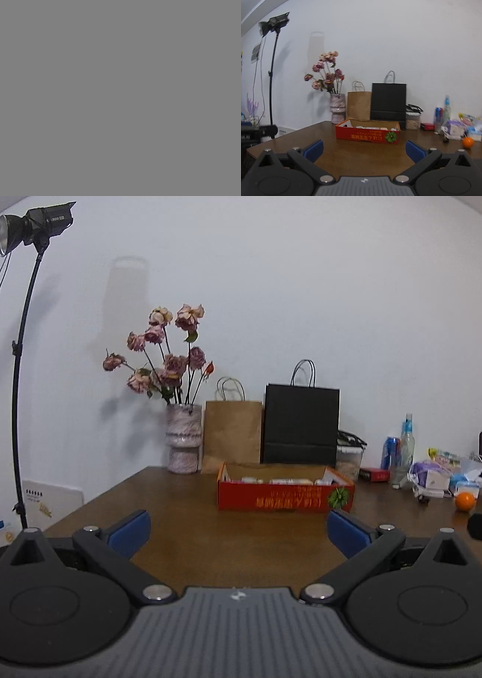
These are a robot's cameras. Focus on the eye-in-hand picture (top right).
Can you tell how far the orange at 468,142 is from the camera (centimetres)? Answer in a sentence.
Relative to the camera, the orange at 468,142 sits at a depth of 43.5cm.
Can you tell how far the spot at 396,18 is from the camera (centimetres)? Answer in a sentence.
Relative to the camera, the spot at 396,18 sits at a depth of 98.1cm.
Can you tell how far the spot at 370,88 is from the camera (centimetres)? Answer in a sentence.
Relative to the camera, the spot at 370,88 sits at a depth of 105.2cm.
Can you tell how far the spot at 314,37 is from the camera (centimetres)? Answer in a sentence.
Relative to the camera, the spot at 314,37 sits at a depth of 121.6cm.
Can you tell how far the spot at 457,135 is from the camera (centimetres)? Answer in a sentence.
Relative to the camera, the spot at 457,135 sits at a depth of 58.9cm.
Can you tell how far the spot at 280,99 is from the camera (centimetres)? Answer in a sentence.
Relative to the camera, the spot at 280,99 sits at a depth of 135.9cm.
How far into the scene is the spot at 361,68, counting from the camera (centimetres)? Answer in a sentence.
Looking through the camera, the spot at 361,68 is about 107.4cm away.
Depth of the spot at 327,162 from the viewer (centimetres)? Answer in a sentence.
Looking through the camera, the spot at 327,162 is about 39.6cm away.
